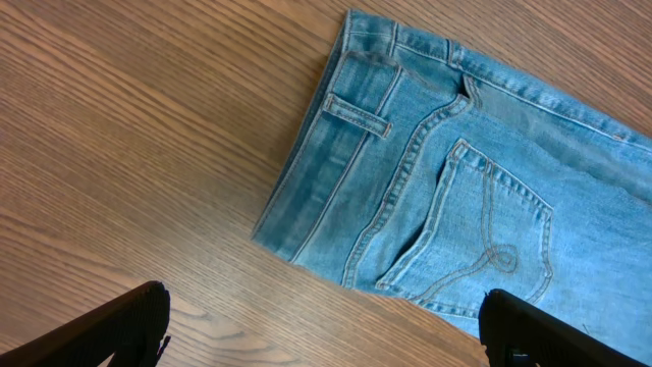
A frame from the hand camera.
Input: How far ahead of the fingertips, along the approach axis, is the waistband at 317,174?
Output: 14 centimeters
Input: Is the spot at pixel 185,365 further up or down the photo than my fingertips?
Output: down
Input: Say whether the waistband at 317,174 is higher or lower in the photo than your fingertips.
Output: higher
